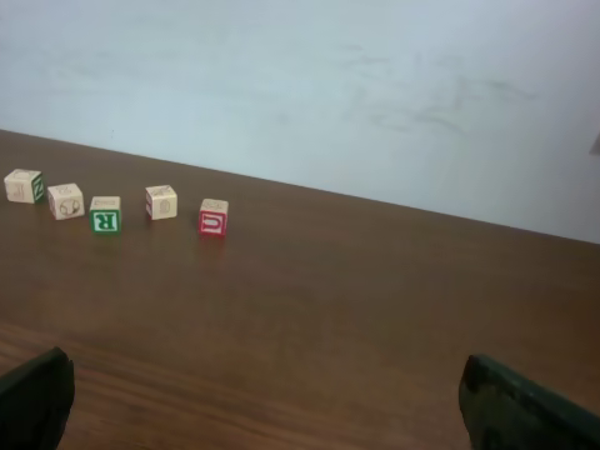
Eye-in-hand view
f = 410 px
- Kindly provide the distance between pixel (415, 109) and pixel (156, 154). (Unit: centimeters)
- Around 39.8 cm, point to point.
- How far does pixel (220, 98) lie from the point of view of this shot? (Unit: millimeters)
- Approximately 587 mm.
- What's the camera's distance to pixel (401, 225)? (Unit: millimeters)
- 577 mm.
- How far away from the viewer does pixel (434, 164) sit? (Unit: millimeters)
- Estimated at 609 mm.
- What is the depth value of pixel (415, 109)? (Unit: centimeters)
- Approximately 57.4 cm.
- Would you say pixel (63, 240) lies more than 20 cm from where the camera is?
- yes
